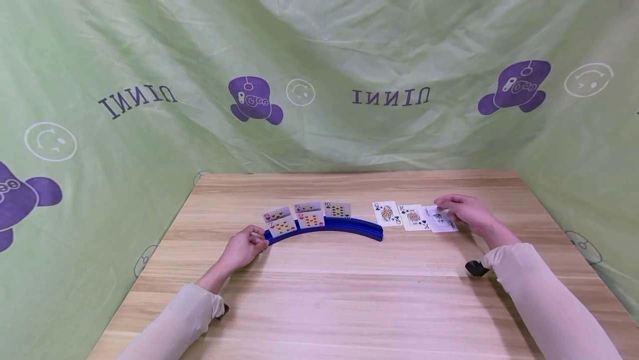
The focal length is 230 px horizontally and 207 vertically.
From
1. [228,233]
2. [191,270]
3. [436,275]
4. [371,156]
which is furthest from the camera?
[371,156]

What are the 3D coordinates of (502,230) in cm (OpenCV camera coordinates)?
(34.7, 10.6, 44.2)

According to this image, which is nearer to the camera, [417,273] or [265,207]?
[417,273]

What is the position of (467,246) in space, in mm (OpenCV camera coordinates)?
(343, 171, 541)

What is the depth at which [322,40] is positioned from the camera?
1.475 feet

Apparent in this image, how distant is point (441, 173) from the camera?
28.16 inches

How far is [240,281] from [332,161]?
42.6cm

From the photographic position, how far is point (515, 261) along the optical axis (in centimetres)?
40.3

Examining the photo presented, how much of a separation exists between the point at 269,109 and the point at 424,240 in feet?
1.723

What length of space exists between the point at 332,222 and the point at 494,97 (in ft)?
1.676

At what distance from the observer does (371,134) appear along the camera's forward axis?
2.100ft

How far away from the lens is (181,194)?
71.7 centimetres

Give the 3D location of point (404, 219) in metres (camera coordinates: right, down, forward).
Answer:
(0.222, 0.115, 0.611)

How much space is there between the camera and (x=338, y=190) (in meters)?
0.709

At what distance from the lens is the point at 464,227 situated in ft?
1.857

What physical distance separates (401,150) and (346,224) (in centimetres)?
29.3

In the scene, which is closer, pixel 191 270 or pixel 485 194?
pixel 191 270

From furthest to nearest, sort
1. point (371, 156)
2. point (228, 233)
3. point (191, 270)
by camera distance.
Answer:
1. point (371, 156)
2. point (228, 233)
3. point (191, 270)

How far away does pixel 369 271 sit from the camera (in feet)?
1.699

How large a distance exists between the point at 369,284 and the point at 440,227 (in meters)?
0.240

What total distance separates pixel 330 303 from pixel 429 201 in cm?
39.5

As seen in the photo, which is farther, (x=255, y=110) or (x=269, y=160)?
(x=269, y=160)

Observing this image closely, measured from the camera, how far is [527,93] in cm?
53.9
